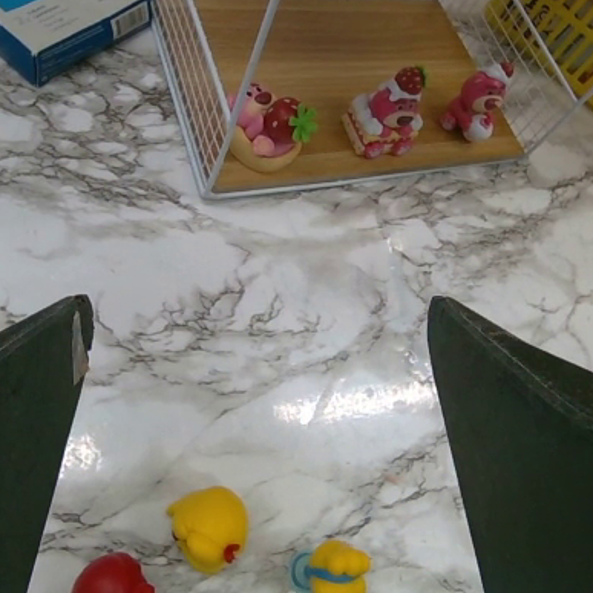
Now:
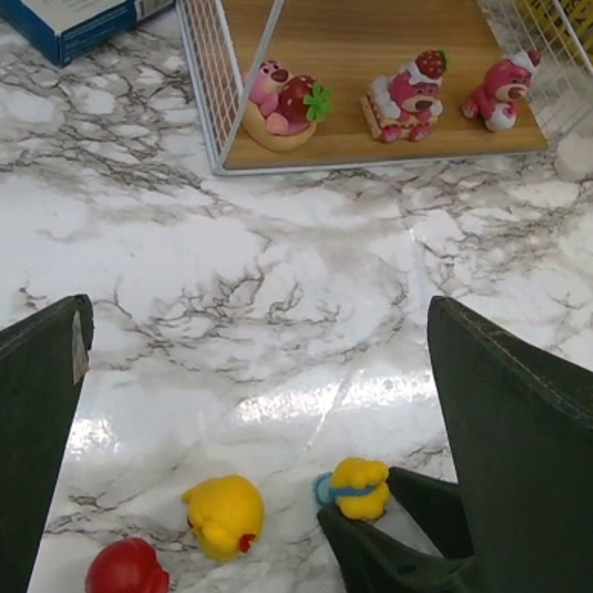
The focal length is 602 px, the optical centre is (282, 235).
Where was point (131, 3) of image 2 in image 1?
[107, 22]
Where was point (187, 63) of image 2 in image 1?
[166, 83]
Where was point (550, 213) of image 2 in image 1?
[524, 220]
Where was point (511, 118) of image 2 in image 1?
[488, 129]
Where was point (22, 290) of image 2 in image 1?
[2, 308]
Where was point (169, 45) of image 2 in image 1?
[145, 62]
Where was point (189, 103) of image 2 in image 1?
[166, 119]
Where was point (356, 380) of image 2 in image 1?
[337, 389]
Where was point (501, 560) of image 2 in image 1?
on the gripper
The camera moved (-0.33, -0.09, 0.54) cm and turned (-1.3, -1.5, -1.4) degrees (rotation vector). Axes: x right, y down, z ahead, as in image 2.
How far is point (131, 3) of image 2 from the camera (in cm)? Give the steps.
In image 1: (107, 22)
Lens distortion: small
Corrected for the turn = (107, 22) rotated by (1.3, 1.5, 1.4) degrees = (128, 4)
Parallax in x = 128 - 131 = -3 px, too small to triangulate
Depth ≈ 43.0 cm
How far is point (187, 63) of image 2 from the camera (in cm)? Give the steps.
In image 1: (166, 83)
Lens distortion: small
Corrected for the turn = (166, 83) rotated by (1.3, 1.5, 1.4) degrees = (186, 67)
Parallax in y = 67 - 63 = 4 px, too small to triangulate
Depth ≈ 45.7 cm
